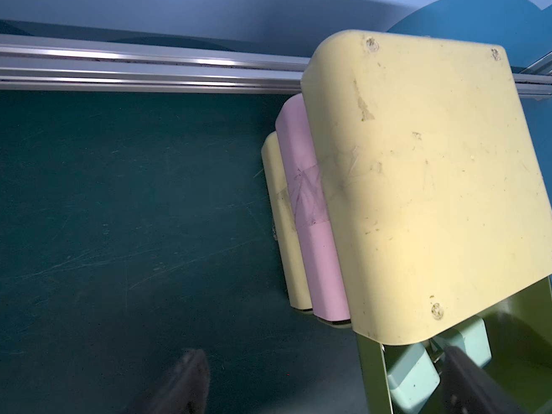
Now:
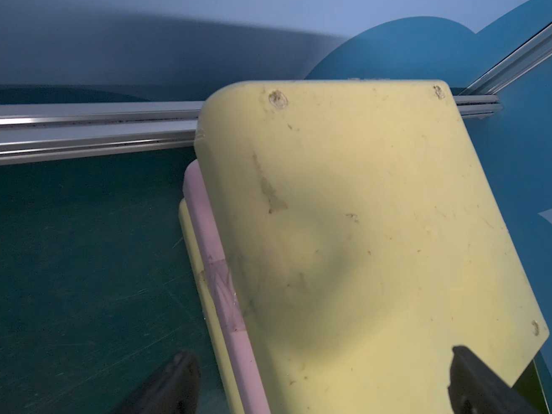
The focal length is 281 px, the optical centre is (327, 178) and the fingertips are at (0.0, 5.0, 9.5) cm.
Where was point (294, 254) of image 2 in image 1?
[376, 150]
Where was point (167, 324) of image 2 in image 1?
[247, 234]
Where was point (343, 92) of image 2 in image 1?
[418, 45]
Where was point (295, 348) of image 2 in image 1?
[372, 210]
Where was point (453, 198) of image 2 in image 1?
[497, 139]
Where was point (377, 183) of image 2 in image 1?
[438, 115]
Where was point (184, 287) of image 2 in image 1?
[260, 209]
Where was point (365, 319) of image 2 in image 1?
[420, 203]
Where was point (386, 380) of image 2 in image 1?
[431, 245]
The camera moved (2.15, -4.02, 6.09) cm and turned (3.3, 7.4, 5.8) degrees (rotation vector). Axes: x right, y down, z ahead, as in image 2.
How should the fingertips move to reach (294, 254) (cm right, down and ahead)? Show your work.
In image 1: (376, 150)
Lens distortion: small, but non-square pixels can throw off triangulation
Depth ≈ 12.7 cm
Right of the camera ≈ -1.5 cm
Down from the camera ≈ 3.2 cm
From the fingertips = (right, down, depth) − fingertips = (-1.5, 3.2, 12.7) − (0.0, 5.0, 9.5) = (-1.5, -1.8, 3.2) cm
Would the fingertips close on that exact spot? no
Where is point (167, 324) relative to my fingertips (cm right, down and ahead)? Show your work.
In image 1: (247, 234)
Lens distortion: small, but non-square pixels can throw off triangulation
Depth ≈ 27.3 cm
Right of the camera ≈ -15.5 cm
Down from the camera ≈ 13.2 cm
From the fingertips = (right, down, depth) − fingertips = (-15.5, 13.2, 27.3) − (0.0, 5.0, 9.5) = (-15.5, 8.2, 17.8) cm
Would the fingertips close on that exact spot? no
